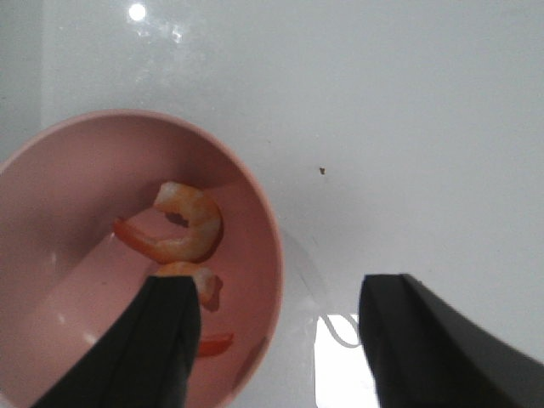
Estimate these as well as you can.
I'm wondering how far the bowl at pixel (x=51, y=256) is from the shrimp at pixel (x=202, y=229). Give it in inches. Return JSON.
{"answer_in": 3.0}
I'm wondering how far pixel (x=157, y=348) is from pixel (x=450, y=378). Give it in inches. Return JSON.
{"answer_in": 2.2}
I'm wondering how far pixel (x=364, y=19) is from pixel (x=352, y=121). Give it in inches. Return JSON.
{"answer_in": 2.4}
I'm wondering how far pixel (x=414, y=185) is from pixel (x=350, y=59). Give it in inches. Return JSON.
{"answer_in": 3.2}
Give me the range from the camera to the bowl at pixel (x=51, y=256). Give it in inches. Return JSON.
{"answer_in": 8.3}
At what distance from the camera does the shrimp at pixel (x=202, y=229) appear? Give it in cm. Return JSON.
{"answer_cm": 21.8}
